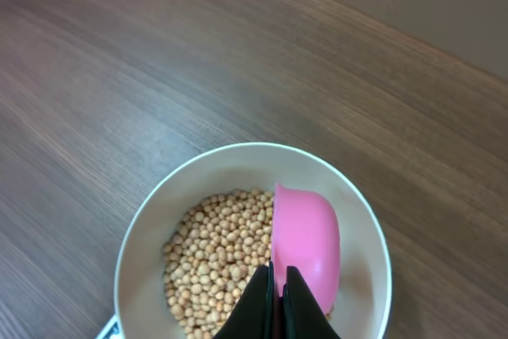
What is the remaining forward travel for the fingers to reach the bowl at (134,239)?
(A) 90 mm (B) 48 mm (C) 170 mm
A

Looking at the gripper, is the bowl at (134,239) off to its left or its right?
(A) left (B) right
A

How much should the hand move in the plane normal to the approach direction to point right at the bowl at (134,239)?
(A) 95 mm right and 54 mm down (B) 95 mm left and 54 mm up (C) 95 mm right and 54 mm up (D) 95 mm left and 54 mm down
D

